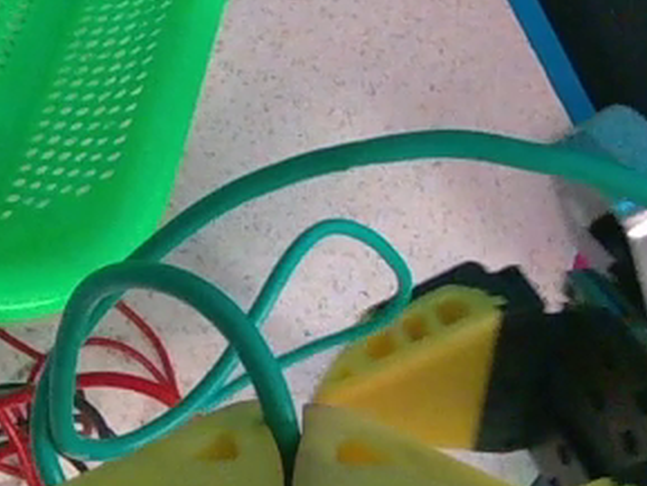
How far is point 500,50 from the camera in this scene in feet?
2.132

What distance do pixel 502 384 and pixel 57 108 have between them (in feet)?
0.688

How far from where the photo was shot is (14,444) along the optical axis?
33.5 centimetres

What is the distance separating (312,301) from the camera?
0.461 metres

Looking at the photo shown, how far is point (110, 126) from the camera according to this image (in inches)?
12.57

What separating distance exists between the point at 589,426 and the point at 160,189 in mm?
153

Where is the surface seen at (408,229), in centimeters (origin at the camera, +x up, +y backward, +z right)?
(0.9, -52.6, 5.0)

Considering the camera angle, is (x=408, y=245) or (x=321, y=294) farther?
(x=408, y=245)

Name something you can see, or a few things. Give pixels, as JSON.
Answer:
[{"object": "dark green cable", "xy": [204, 213]}]

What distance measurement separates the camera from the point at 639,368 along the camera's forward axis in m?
0.232

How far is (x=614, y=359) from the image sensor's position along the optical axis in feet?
0.792

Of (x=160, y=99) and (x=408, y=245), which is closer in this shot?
(x=160, y=99)

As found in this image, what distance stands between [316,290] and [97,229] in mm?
200

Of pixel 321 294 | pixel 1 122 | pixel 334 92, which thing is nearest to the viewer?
pixel 1 122

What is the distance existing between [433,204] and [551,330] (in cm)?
28.7

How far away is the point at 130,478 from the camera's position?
0.076m

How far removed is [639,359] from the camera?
0.234 m

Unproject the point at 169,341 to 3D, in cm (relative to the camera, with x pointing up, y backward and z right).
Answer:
(-4.4, -39.8, -7.0)
